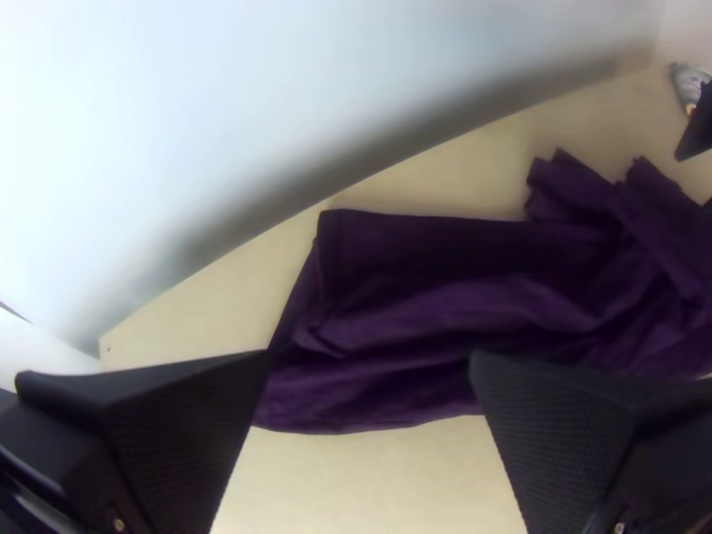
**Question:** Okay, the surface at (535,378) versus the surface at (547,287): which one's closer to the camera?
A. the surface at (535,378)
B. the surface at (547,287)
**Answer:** A

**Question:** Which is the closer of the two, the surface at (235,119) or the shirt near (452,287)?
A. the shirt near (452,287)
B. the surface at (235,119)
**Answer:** A

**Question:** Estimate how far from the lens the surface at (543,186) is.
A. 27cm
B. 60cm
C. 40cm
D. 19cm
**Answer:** A

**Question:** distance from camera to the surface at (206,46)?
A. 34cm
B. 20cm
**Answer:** A

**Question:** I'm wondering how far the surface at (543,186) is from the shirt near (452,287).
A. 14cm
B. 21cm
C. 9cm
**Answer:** A

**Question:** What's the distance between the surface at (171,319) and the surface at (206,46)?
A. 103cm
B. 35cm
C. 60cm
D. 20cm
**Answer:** B

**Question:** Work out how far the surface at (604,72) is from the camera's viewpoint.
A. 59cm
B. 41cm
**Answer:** A

